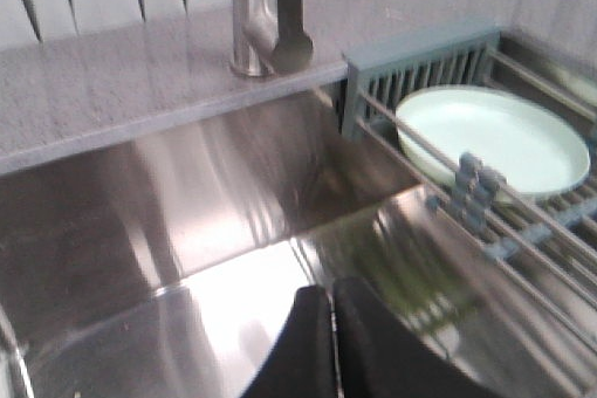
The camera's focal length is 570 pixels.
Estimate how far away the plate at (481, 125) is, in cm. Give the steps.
Actual span ≈ 17.4 cm
Endpoints: (417, 93), (585, 177)
Apparent span = √((585 − 417)² + (177 − 93)²) = 188 px
Distance = focal length × actual span / apparent span = 570 × 17.4 / 188 = 52.8 cm
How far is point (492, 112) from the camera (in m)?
0.600
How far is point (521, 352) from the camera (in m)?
0.547
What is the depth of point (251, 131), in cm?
52.3
